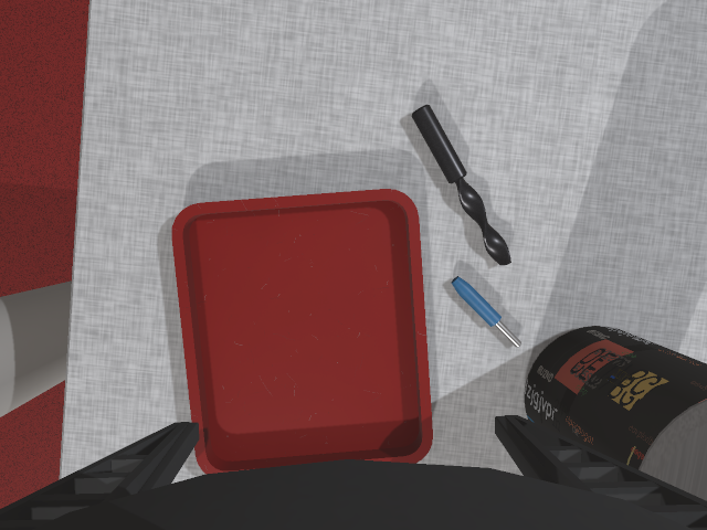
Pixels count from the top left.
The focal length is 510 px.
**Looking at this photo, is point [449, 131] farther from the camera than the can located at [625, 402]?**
Yes

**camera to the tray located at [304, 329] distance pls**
26.5 cm

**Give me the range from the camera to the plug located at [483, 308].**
26.1 cm

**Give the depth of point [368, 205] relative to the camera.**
26.0 cm

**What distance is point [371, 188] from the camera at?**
26.2 cm

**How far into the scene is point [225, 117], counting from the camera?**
25.7 cm

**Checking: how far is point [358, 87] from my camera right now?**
25.7 cm

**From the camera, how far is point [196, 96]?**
25.6 cm

